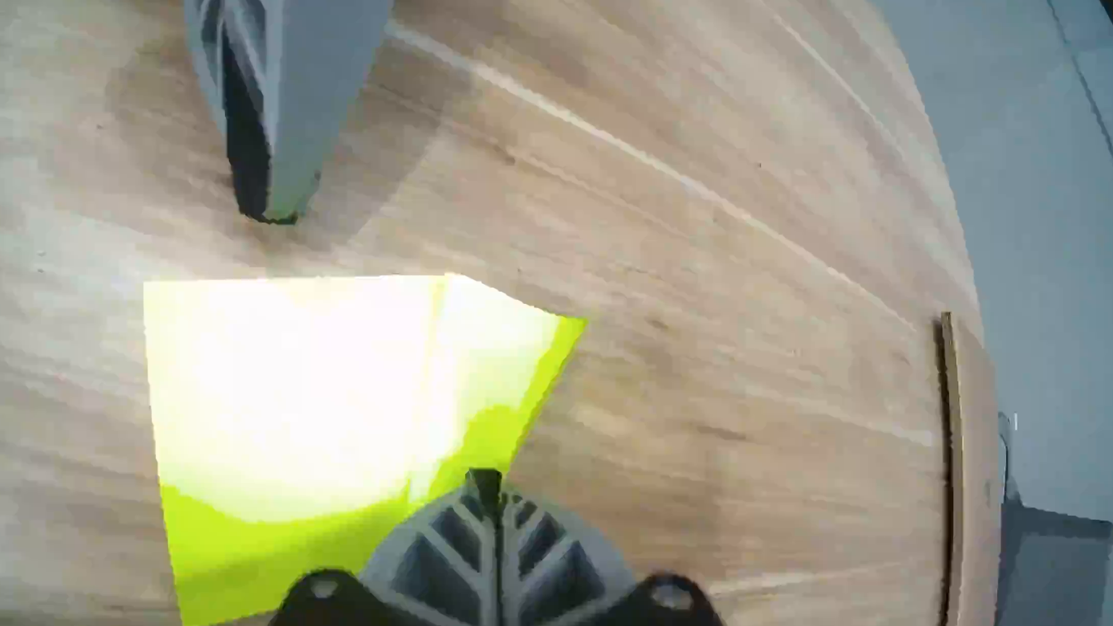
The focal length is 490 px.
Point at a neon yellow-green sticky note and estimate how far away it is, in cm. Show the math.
Pixel: (318, 405)
Edge pixels: (156, 455), (518, 446)
Size in pixels = √((518 - 156)² + (455 - 446)²) = 362 px
Real size ≈ 8.7 cm
Distance = focal length × real size / size in pixels = 490 × 8.7 / 362 = 11.8 cm
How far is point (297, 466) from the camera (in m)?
0.12
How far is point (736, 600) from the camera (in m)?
0.19
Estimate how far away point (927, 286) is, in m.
0.38
